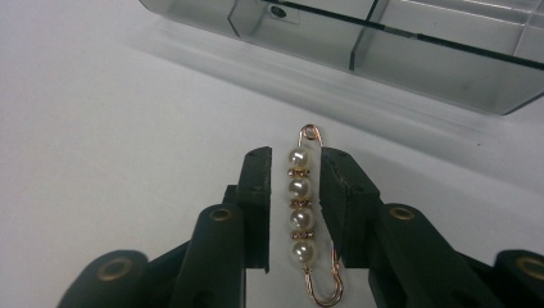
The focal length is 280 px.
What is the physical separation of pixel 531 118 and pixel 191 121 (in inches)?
5.94

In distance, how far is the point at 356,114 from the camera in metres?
0.128

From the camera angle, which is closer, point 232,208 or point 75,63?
point 232,208

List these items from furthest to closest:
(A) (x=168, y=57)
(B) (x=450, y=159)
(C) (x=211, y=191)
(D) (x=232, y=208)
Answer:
(A) (x=168, y=57) → (C) (x=211, y=191) → (B) (x=450, y=159) → (D) (x=232, y=208)

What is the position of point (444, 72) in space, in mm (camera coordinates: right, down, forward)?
(59, -28, 95)

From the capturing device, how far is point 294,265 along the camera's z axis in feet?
0.393

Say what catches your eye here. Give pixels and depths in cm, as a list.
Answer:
- box (411,51): 9.2 cm

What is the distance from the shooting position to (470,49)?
7.9 cm

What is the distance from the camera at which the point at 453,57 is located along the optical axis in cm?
8.4

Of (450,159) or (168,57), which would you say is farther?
(168,57)

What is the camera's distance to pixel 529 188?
106 mm

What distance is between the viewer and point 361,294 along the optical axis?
0.365 ft

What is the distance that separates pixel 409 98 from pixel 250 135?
75mm

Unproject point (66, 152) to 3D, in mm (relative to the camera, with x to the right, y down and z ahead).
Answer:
(-120, -1, 162)

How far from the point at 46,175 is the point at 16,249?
43mm

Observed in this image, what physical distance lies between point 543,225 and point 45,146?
0.809ft

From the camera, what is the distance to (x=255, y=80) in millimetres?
144

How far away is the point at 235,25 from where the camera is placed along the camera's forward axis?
0.129m
